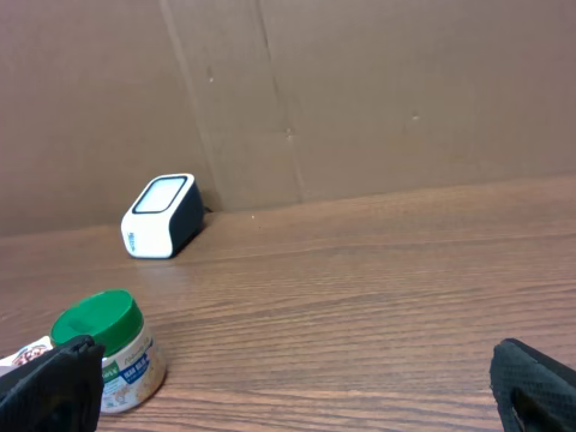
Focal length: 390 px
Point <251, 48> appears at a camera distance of 57cm.
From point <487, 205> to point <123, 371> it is 47cm.
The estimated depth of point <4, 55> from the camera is 68cm.
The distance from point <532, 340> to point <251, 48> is 50cm.
